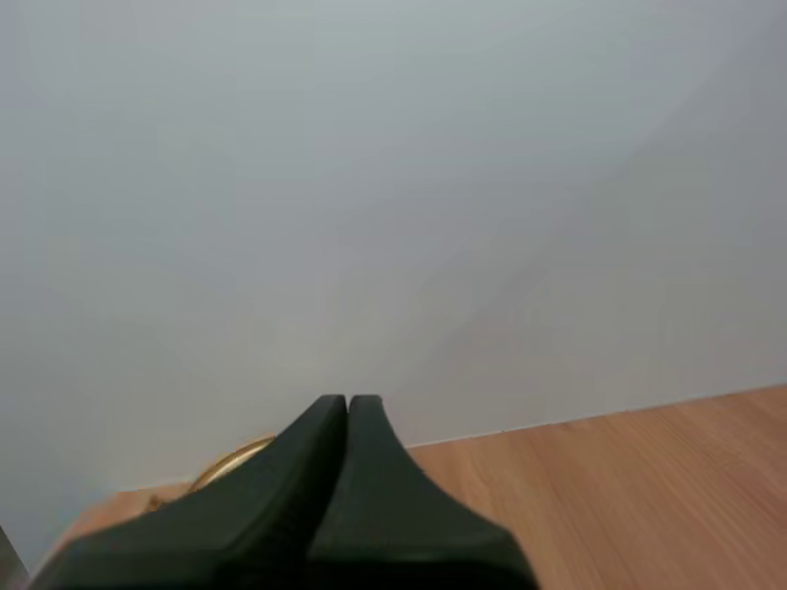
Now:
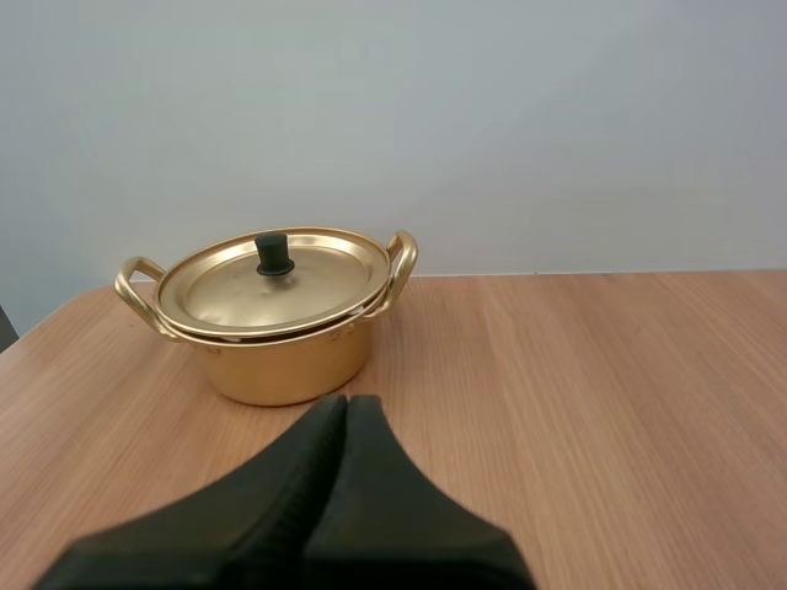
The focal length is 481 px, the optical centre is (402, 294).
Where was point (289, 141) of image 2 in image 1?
[275, 353]
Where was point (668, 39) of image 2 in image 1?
[571, 241]
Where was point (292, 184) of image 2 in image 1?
[280, 386]
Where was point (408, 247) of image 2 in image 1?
hidden
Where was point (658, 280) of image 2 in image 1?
[609, 423]
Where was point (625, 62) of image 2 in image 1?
[542, 260]
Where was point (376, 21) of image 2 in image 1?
[338, 257]
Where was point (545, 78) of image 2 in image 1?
[480, 280]
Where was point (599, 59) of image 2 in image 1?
[521, 261]
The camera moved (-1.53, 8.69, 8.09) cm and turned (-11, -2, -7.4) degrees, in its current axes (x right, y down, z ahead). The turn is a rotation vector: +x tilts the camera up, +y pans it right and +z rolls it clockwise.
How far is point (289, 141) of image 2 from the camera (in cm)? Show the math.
Same point in image 1: (275, 353)
Lens distortion: small
Without the rotation = (275, 353) rotated by (11, 2, 7.4) degrees = (293, 245)
Shift in y = 245 - 141 = 104 px
Pixels from centre = 245 - 294 = -49 px
Depth = (focal length × move down - pixels from centre × move ahead) / shift = (481 × 8.69 - (-49) × 8.09) / 104 = (4179.89 - (-396.41)) / 104 = 4576.3 / 104 = 44.0 cm
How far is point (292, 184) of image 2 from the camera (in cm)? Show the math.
Same point in image 1: (280, 386)
Lens distortion: small
Without the rotation = (280, 386) rotated by (11, 2, 7.4) degrees = (295, 277)
Shift in y = 277 - 184 = 93 px
Pixels from centre = 277 - 294 = -17 px
Depth = (focal length × move down - pixels from centre × move ahead) / shift = (481 × 8.69 - (-17) × 8.09) / 93 = (4179.89 - (-137.53)) / 93 = 4317.42 / 93 = 46.4 cm
